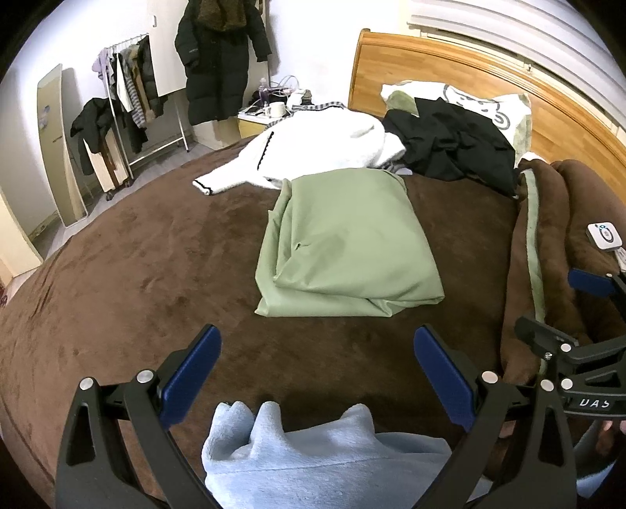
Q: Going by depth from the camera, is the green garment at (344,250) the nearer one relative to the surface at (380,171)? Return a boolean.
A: true
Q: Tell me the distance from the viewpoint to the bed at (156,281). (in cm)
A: approx. 38.2 cm
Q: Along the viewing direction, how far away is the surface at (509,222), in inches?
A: approx. 20.2 in
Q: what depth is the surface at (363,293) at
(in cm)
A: approx. 33.7 cm
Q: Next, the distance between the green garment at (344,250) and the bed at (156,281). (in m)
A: approx. 0.349 m
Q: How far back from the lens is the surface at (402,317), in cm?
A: approx. 35.3 cm
